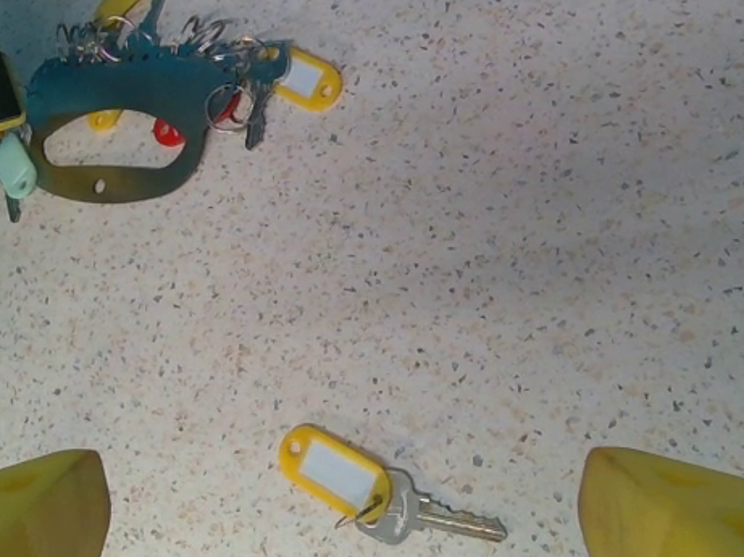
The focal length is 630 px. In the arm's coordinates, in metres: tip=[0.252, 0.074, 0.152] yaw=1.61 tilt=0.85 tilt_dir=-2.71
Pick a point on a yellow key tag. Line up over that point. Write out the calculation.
Yellow key tag: at (321, 462)
Going straight down, the gripper lands at: (505, 460)
Offset right in the image ≈ -0.069 m
Offset up in the image ≈ 0.000 m
Image right, in the arm's axes = (cos(yaw), sin(yaw)) = (cos(1.61), sin(1.61)) = (-0.039, 0.999)
Image up, in the arm's axes = (-sin(yaw), cos(yaw)) = (-0.999, -0.039)
Move = offset right × image right + offset up × image up = -0.069 × (-0.039, 0.999) + 0.000 × (-0.999, -0.039) = (0.003, -0.069) m
Target = tip + move = (0.252, 0.074) + (0.003, -0.069) = (0.255, 0.005) m
Length of the move = √(0.003² + (-0.069)²) = 0.069 m
Lined up already (within 0.02 m)? 0.069 ≥ 0.02, so no
